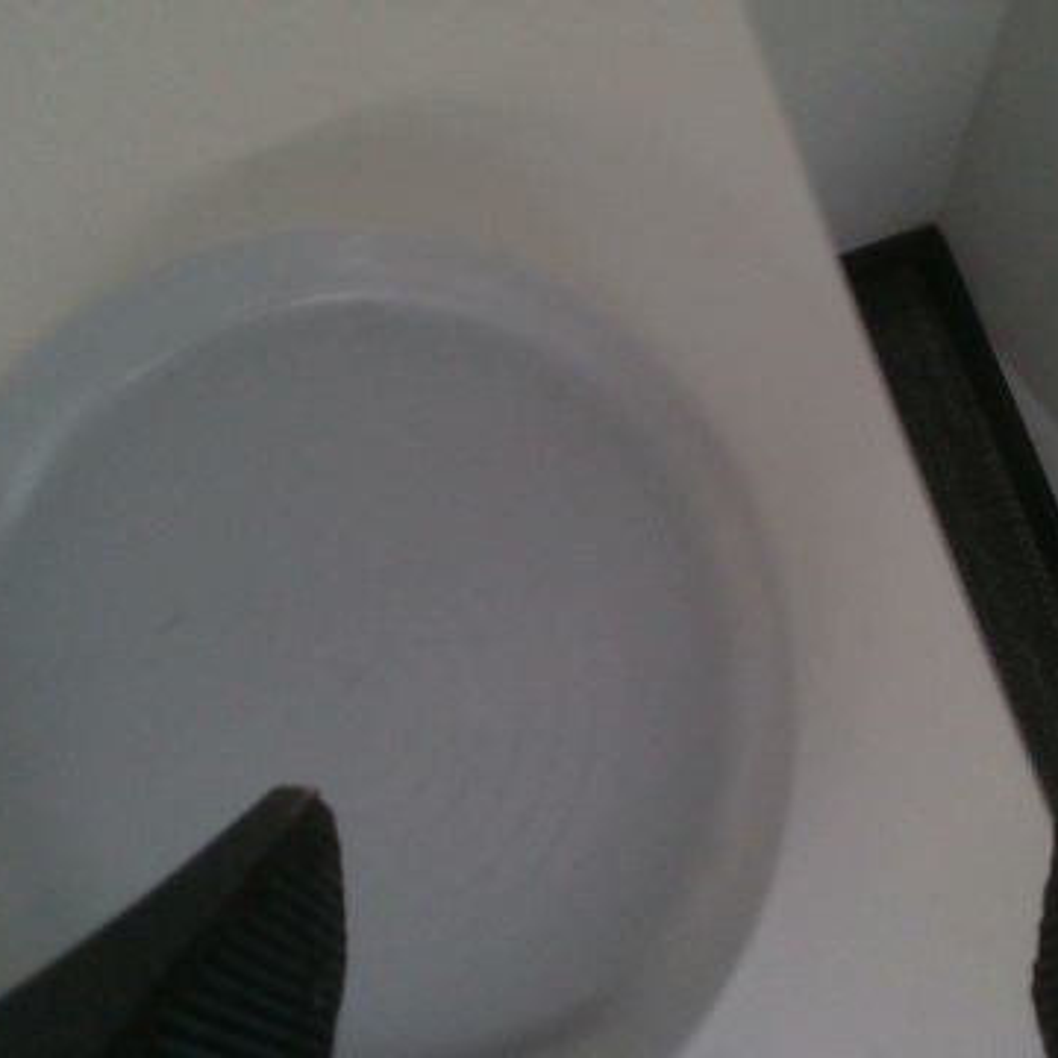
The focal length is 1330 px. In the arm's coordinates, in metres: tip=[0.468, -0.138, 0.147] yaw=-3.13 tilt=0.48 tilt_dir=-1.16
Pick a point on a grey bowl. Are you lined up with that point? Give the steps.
Grey bowl: pixel (330, 615)
Going straight down, the gripper lands at: (800, 748)
Offset right in the image ~ -0.097 m
Offset up in the image ~ 0.025 m
Image right, in the arm's axes = (cos(yaw), sin(yaw)) = (cos(-3.13), sin(-3.13)) = (-1.000, -0.012)
Image up, in the arm's axes = (-sin(yaw), cos(yaw)) = (0.012, -1.000)
Move = offset right * image right + offset up * image up = -0.097 * (-1.000, -0.012) + 0.025 * (0.012, -1.000) = (0.097, -0.024) m
Target = tip + move = (0.468, -0.138) + (0.097, -0.024) = (0.565, -0.162) m
Length of the move = sqrt(0.097**2 + (-0.024)**2) = 0.100 m
Lined up (within 0.02 m)? 0.100 >= 0.02, so no
